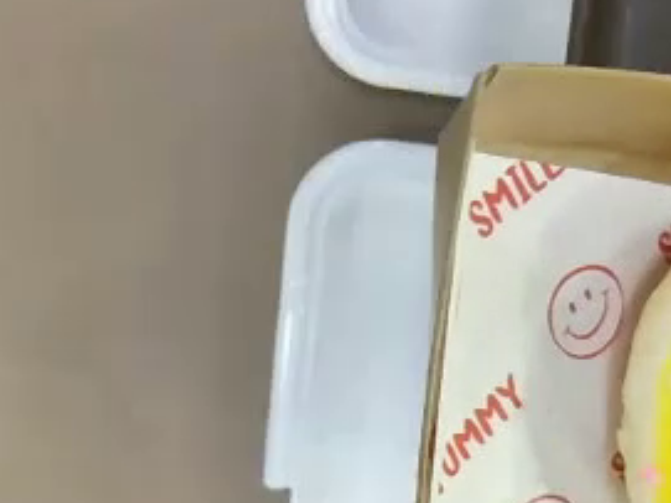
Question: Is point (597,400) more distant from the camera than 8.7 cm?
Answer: yes

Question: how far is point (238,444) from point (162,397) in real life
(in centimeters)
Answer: 4.8 cm

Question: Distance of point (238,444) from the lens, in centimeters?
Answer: 46.8 cm

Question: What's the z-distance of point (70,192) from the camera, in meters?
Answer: 0.446 m

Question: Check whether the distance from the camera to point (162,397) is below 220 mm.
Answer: no

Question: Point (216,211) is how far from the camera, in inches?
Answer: 17.8 in

